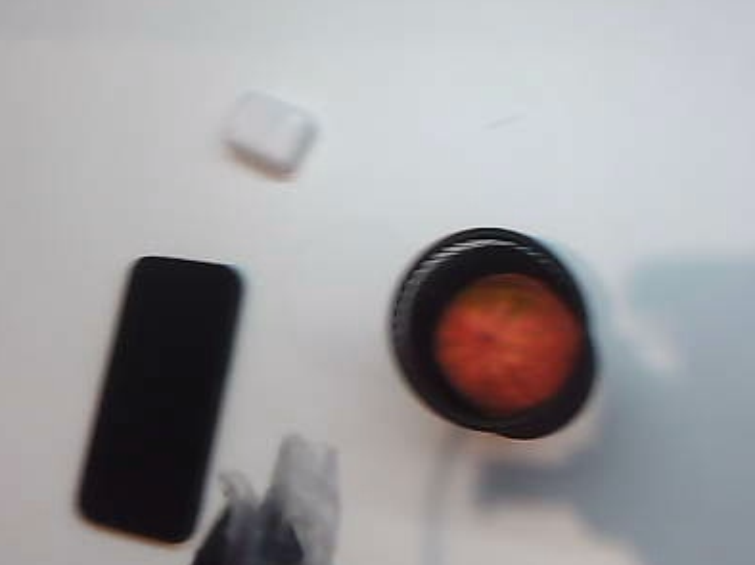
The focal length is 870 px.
**Tell me which way the flat black phone should move sideways to be centred in the frame.**
right

**Is the measured width of the small glossy white headphone case near (271,131) above 4.2 cm? (yes/no)**
Yes

**In camera terms, the target is the flat black phone near (161,393): what left/right, up/down and forward/back move should the small glossy white headphone case near (271,131) make to get there? Answer in cm. Count right and down and forward as positive.**
[-6.4, +16.1, -2.9]

